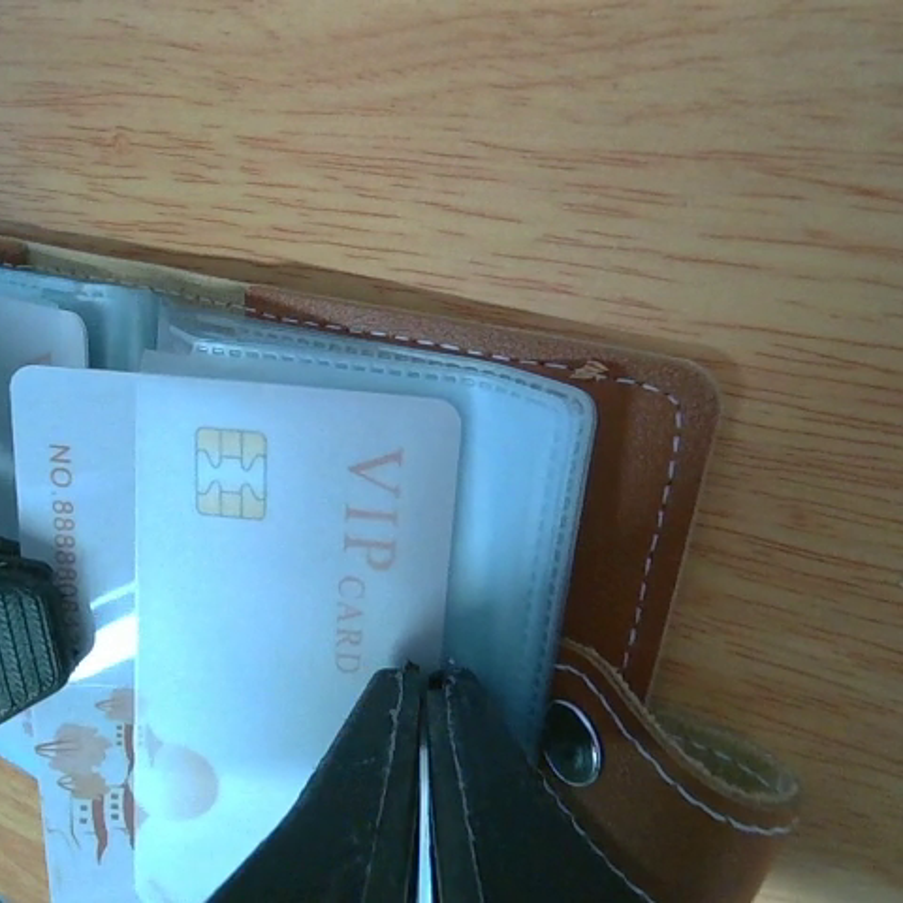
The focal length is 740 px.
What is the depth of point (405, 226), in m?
0.087
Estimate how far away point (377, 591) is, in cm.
8.8
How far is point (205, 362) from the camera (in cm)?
9.0
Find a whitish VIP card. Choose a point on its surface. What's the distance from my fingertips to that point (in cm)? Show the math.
Where the fingertips would meet: pixel (424, 708), depth: about 9.5 cm
Whitish VIP card: pixel (298, 506), depth: about 8.7 cm
Ahead = object depth - fingertip depth = 8.7 - 9.5 = -0.8 cm
Right of the fingertips: about -1.5 cm
Down from the fingertips: about -2.7 cm
Total distance = sqrt(ahead^2 + right^2 + down^2) = sqrt((-0.8)^2 + (-1.5)^2 + (-2.7)^2) = 3.2 cm
